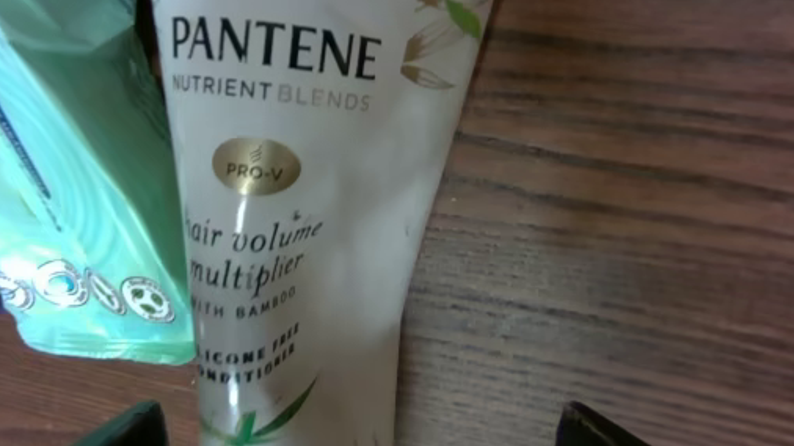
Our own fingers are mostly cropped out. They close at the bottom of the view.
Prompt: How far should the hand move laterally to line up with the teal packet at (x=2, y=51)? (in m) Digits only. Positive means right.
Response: -0.062

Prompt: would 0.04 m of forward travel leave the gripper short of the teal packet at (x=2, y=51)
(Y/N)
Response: N

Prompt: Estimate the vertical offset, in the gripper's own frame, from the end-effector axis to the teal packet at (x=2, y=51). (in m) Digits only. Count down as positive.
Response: -0.065

